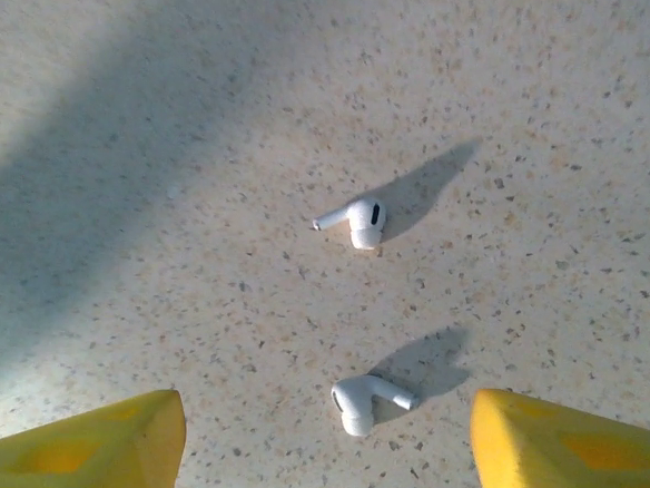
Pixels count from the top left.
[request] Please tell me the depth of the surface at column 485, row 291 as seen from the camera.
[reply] approximately 6.8 inches
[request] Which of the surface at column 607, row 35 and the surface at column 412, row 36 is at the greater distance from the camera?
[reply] the surface at column 412, row 36
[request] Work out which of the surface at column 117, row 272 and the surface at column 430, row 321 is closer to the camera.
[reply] the surface at column 430, row 321
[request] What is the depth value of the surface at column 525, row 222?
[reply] approximately 6.8 inches
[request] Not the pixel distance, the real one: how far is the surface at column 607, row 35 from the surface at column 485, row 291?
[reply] approximately 4.6 inches
